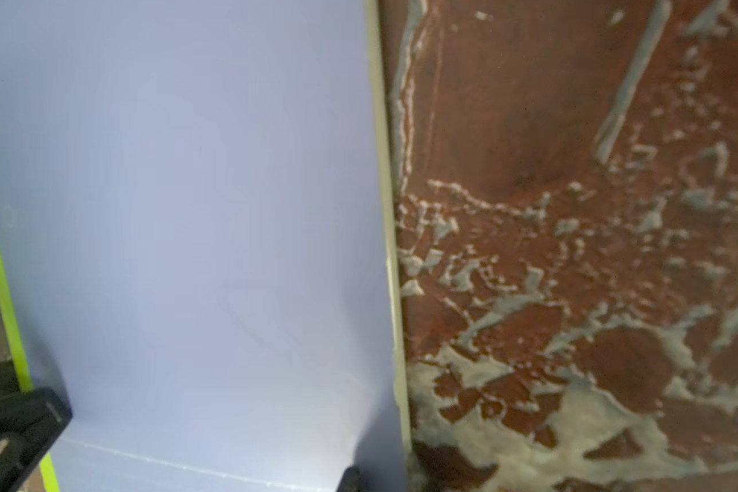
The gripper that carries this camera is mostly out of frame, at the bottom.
sideways move needed to align with the notebook at (x=163, y=78)? Reply in plain English.
Maybe 5.4 cm left.
Which direction, up or down in its own view, must the hand go to point right at the notebook at (x=163, y=78)? Reply in plain English.
Go up to aim at the notebook at (x=163, y=78).
How far forward, along the gripper's axis, is the notebook at (x=163, y=78) from the tips of the jaws? Reply in plain English.
3.8 cm along the approach axis.
